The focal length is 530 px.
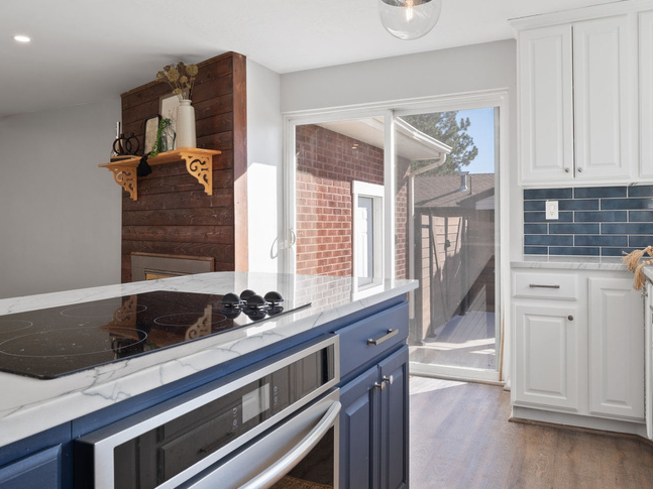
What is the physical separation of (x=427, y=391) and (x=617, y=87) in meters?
2.11

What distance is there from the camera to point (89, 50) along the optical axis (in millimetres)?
3666

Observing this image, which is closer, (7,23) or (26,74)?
(7,23)

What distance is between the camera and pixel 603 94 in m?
2.80

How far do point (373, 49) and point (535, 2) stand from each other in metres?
1.16

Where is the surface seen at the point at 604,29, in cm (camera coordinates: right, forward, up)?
(151, 278, 117)

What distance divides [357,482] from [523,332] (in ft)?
5.56

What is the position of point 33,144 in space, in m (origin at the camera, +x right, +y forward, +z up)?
(-3.08, 5.63, 1.06)

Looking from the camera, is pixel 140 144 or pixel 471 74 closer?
pixel 471 74

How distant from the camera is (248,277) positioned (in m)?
2.09

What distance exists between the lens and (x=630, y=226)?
3.03 m

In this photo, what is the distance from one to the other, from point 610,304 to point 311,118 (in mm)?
2527

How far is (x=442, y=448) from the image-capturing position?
259 centimetres

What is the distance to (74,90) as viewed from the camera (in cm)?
469

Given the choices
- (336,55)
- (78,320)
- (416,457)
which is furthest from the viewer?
(336,55)

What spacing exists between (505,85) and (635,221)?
1174 mm

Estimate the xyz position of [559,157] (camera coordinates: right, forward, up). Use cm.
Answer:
(131, 292, 49)

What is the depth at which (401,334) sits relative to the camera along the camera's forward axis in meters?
1.87

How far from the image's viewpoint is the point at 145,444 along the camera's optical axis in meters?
0.79

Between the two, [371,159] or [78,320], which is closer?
[78,320]

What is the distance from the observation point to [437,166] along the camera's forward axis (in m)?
3.74

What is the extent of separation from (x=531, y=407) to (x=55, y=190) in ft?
16.0

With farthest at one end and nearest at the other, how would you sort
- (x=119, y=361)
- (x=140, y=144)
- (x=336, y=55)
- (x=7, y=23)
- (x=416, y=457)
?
(x=140, y=144), (x=336, y=55), (x=7, y=23), (x=416, y=457), (x=119, y=361)
